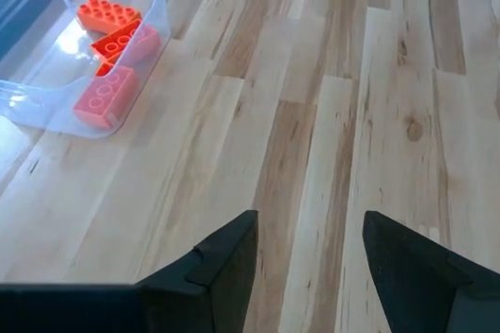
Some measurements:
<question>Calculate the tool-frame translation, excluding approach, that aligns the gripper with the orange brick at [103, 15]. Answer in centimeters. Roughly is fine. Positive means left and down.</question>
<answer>22, -11</answer>
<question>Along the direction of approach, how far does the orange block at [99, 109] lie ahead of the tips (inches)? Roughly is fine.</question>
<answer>7</answer>
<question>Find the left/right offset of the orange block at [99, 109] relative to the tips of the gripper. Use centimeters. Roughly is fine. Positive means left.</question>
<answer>18</answer>
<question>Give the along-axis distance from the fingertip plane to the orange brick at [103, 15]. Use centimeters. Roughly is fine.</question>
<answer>29</answer>
